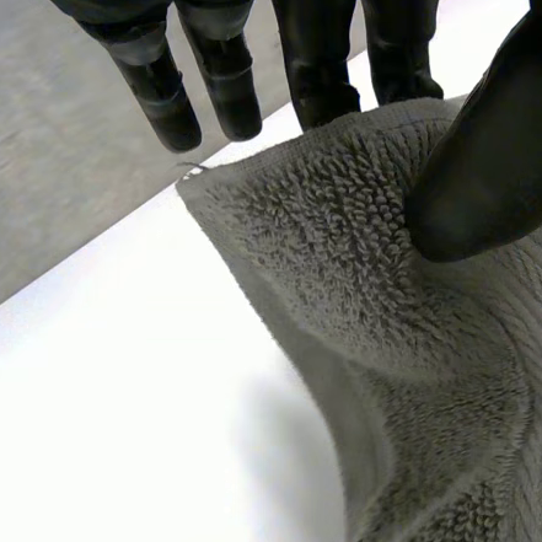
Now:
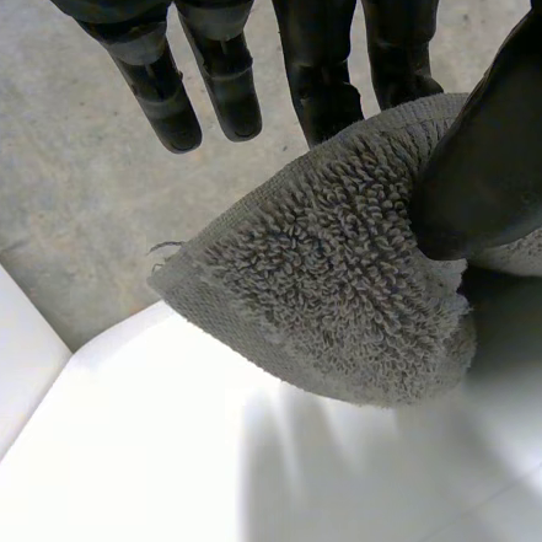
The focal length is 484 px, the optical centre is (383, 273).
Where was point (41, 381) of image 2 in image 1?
out of view
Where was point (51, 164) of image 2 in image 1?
out of view
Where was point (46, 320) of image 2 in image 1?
out of view
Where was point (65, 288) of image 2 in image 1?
out of view
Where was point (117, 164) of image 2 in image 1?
out of view
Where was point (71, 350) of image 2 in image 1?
out of view
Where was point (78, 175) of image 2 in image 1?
out of view
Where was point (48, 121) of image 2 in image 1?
out of view
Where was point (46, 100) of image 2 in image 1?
out of view
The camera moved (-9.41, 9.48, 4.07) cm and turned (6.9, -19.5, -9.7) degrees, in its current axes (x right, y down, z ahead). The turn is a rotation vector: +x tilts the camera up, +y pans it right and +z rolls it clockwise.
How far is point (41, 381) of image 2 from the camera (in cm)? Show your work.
Match in image 1: out of view, so can't triangulate
Depth by eye ≈ 49.6 cm
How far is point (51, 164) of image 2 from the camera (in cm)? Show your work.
Match in image 1: out of view, so can't triangulate
Depth by eye ≈ 55.2 cm
